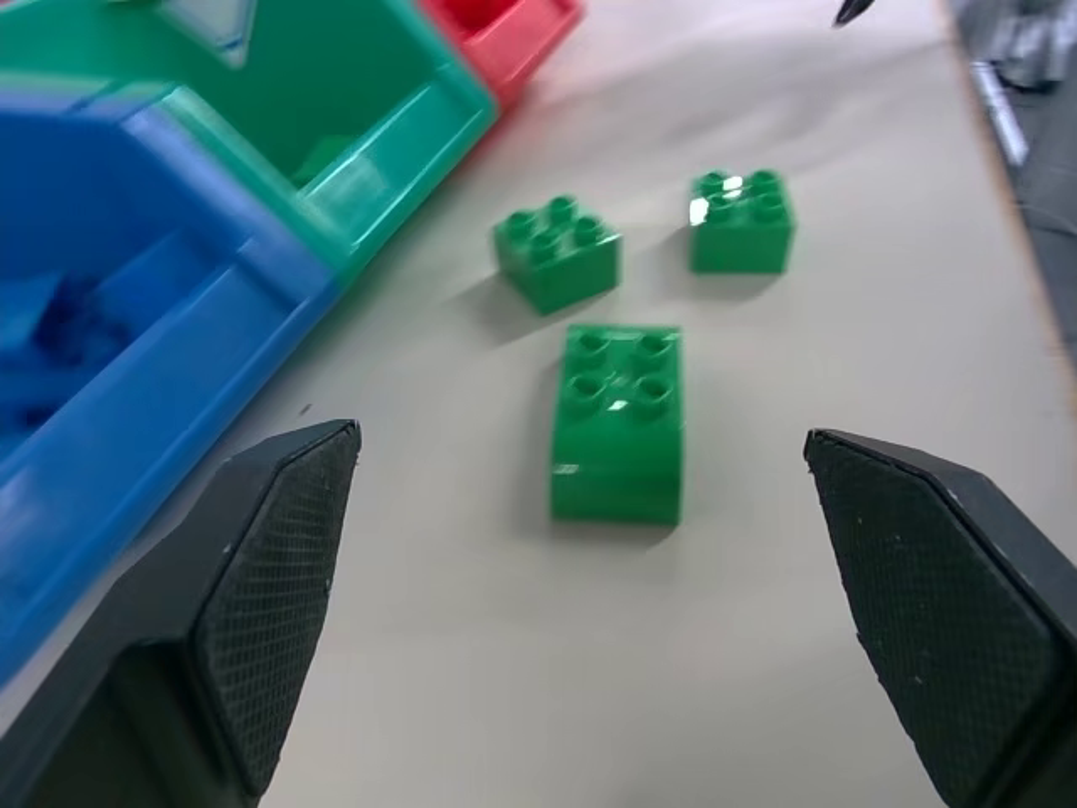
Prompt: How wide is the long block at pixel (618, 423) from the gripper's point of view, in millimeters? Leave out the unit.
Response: 29

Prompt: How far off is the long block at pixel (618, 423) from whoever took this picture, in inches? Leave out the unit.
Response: 6.1

